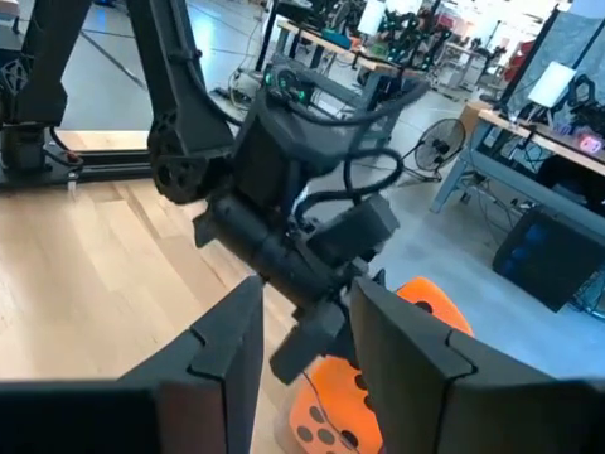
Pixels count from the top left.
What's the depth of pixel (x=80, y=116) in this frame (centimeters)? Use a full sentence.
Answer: From the viewpoint of this photo, pixel (x=80, y=116) is 261.3 cm away.
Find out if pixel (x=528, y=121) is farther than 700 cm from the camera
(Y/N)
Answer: N
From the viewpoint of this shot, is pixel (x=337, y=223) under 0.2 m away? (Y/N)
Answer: N
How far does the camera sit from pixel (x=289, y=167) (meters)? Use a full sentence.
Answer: Looking through the camera, pixel (x=289, y=167) is about 0.289 m away.
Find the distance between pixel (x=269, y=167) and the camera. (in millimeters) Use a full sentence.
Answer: The range from the camera to pixel (x=269, y=167) is 295 mm.
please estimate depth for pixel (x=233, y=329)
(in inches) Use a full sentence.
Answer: The depth of pixel (x=233, y=329) is 2.9 in.
